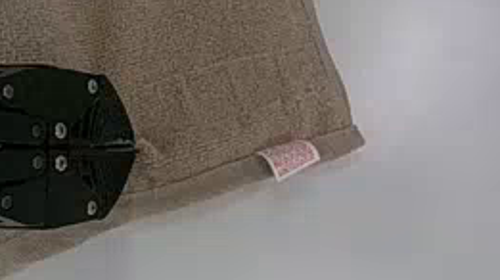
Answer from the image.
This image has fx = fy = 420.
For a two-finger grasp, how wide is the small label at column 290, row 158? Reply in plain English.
The true width of the small label at column 290, row 158 is 1.8 cm.

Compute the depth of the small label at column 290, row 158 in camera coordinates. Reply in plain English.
Along the camera's viewing axis, the small label at column 290, row 158 is 23.7 cm out.

